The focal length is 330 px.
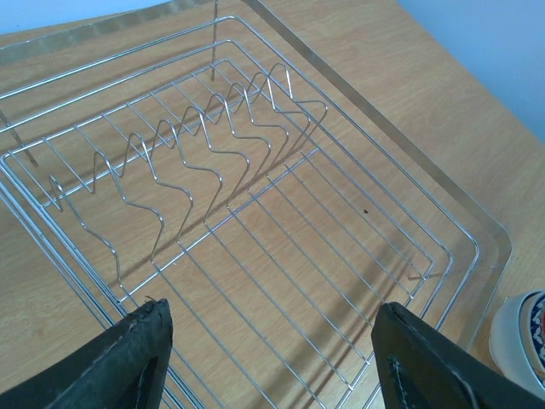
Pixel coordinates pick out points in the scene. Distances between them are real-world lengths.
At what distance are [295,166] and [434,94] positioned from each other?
34.3 centimetres

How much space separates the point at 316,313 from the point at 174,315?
0.466ft

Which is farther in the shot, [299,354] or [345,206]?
[345,206]

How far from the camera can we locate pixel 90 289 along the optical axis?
293 mm

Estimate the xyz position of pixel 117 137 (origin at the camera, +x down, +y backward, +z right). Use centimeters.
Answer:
(-7.1, -36.7, -16.8)

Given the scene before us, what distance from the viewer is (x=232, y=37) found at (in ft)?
1.632

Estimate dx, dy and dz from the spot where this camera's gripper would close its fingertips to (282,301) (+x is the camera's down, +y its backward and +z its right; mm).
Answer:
(67, -244, 12)

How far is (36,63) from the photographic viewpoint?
0.378m

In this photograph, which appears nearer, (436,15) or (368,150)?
(368,150)

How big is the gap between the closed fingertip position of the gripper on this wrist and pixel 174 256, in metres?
0.251

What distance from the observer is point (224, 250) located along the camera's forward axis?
345mm

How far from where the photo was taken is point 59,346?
26.8 cm

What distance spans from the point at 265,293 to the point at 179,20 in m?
0.403

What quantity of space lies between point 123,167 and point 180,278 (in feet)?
0.430

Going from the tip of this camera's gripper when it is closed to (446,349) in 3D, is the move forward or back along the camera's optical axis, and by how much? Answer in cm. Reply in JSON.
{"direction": "back", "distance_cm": 3.2}

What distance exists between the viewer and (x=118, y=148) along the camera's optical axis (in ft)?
1.184

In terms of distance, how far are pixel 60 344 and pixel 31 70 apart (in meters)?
0.301

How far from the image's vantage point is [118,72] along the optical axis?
0.407 metres

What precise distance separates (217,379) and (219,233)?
138 mm

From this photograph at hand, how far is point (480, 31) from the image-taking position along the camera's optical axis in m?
0.655

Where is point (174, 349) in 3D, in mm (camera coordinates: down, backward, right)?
(130, -291, -83)

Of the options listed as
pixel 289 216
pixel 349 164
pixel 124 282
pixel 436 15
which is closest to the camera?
pixel 124 282

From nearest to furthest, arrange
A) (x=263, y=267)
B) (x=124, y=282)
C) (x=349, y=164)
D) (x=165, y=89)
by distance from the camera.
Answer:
(x=124, y=282) < (x=263, y=267) < (x=165, y=89) < (x=349, y=164)

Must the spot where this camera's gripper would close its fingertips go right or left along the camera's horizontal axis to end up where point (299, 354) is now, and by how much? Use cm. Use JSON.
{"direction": "right", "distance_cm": 2.8}

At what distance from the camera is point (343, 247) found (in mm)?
389

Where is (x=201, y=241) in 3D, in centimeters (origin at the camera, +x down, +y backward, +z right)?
(4.1, -34.3, -7.0)

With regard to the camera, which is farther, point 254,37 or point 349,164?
point 254,37
